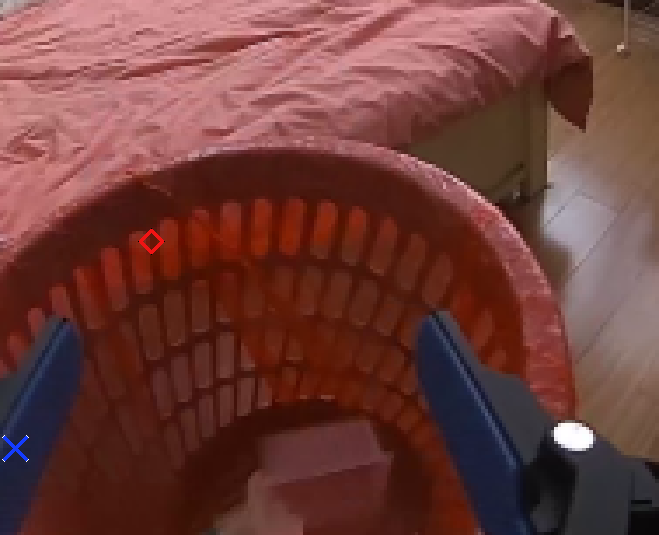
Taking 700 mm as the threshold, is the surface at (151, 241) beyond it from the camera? No.
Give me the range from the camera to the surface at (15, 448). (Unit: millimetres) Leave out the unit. 79
